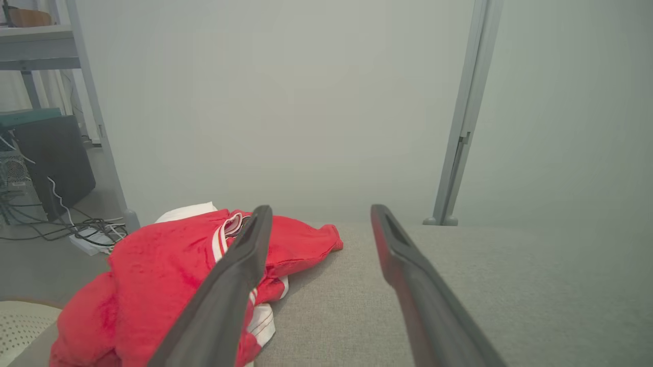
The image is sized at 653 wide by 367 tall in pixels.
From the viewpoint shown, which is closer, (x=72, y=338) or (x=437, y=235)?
(x=72, y=338)

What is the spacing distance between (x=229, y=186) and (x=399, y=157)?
485mm

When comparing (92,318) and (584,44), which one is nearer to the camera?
(92,318)

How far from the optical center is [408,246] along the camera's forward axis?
0.260 ft

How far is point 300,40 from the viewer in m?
0.59

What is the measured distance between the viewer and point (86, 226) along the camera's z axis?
1.18m

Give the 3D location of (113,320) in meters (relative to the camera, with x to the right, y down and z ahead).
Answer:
(-0.177, 0.120, 0.203)

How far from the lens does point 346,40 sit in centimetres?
58.9

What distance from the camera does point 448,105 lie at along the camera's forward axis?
643mm

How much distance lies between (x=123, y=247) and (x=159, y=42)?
556mm

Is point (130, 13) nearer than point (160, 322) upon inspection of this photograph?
No

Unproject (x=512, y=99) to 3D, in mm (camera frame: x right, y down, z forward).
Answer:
(485, -200, 640)

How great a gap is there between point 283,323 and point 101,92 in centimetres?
74.7

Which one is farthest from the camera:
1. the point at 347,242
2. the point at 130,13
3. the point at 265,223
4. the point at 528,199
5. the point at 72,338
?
the point at 528,199

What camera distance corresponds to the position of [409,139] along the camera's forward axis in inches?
26.53

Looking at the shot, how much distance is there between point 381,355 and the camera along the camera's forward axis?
224 mm

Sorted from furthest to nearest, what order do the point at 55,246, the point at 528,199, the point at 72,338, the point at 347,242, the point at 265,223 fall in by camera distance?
1. the point at 55,246
2. the point at 528,199
3. the point at 347,242
4. the point at 72,338
5. the point at 265,223

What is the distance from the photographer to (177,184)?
72.6cm

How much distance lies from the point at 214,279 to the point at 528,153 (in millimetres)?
861

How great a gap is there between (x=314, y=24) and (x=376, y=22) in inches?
5.63

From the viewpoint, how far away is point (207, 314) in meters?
0.06

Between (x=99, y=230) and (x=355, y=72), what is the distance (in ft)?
4.35

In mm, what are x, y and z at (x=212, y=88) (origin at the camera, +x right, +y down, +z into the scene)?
(-280, -221, 626)
